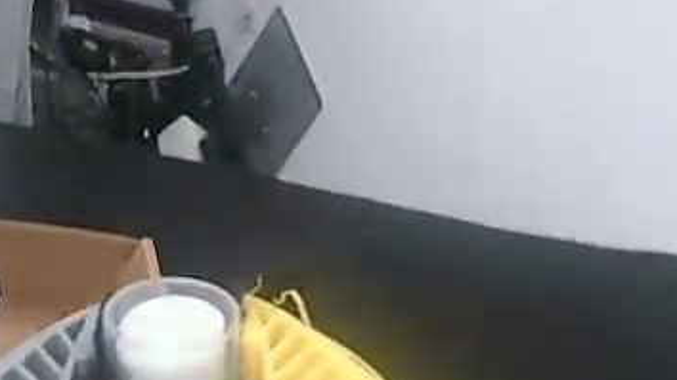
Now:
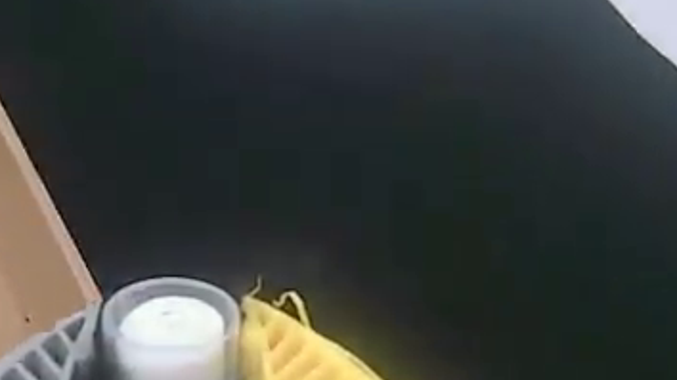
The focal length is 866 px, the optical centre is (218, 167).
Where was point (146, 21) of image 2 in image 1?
[288, 227]
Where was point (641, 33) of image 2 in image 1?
out of view
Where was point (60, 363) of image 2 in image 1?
on the gripper
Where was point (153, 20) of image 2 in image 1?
[295, 227]
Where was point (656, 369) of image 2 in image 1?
out of view
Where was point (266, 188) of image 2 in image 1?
out of view
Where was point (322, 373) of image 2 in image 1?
on the gripper
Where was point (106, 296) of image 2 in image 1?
out of view
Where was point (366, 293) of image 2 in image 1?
out of view
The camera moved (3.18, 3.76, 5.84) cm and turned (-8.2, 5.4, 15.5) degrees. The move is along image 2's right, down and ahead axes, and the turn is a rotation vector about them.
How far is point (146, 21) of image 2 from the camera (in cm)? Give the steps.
Same point in image 1: (288, 227)
Lens distortion: small
Without the rotation = (288, 227) rotated by (8.2, -5.4, -15.5) degrees = (204, 94)
Shift in y = 94 - 21 = 73 px
Pixels from centre = 94 - 167 = -73 px
Depth = (focal length * move down - pixels from centre * move ahead) / shift = (866 * 3.76 - (-73) * 5.84) / 73 = (3256.16 - (-426.32)) / 73 = 3682.48 / 73 = 50.4 cm
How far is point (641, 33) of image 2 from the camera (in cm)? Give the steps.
Same point in image 1: out of view, so can't triangulate
Depth by eye ~ 68.7 cm
